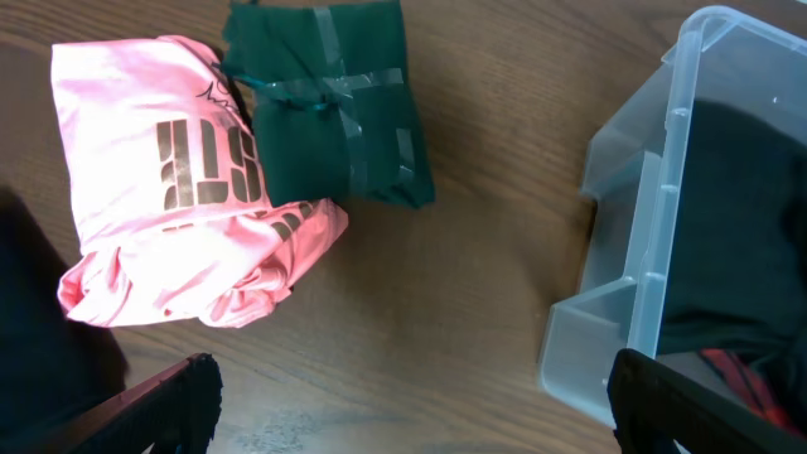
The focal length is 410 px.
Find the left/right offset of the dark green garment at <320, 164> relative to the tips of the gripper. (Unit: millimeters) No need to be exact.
58 millimeters left.
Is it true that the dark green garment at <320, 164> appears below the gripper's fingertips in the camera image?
No.
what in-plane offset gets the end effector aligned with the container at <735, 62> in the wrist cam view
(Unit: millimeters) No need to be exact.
223 millimeters right and 52 millimeters up.
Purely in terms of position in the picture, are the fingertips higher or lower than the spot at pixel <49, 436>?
Higher.
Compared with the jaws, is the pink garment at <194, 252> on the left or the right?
Left.
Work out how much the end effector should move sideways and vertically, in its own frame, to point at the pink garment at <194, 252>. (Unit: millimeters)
136 millimeters left and 57 millimeters down.
